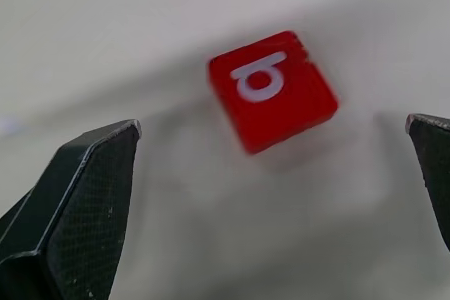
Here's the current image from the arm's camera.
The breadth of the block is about 0.031 meters.
